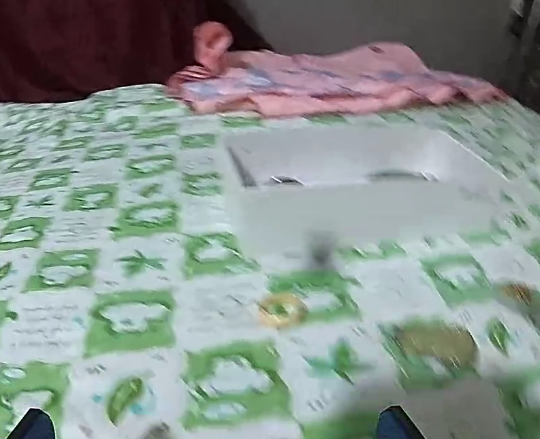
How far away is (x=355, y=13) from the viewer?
2.689 feet

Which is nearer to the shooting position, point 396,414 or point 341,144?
point 396,414

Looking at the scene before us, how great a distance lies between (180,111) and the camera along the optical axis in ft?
1.600

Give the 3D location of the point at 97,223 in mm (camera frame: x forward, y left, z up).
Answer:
(275, 119, 0)

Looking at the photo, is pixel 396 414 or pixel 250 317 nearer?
pixel 396 414

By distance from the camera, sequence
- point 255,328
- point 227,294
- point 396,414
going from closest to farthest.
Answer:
1. point 396,414
2. point 255,328
3. point 227,294

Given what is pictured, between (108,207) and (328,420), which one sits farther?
(108,207)

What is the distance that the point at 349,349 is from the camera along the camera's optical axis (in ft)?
0.599

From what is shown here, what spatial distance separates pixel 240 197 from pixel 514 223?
0.218m

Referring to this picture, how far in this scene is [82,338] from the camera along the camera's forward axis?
0.181 metres

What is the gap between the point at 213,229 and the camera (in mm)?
268

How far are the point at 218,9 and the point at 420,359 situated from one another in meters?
0.751

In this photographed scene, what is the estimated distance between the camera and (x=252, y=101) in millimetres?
465

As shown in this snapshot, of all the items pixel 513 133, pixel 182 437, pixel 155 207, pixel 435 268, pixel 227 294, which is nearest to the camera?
pixel 182 437

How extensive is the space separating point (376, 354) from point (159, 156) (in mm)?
273

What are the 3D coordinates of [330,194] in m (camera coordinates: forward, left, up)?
(0.232, -0.034, 0.014)

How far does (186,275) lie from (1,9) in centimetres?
60.3

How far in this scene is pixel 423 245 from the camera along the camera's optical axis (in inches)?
10.27

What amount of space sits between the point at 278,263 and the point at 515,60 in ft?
2.834

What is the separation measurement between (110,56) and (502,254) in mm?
588

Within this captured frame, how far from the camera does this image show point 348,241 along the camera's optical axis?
25.3cm

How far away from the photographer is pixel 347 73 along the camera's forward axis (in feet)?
2.122

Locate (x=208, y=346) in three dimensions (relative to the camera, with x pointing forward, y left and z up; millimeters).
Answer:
(182, 28, -57)
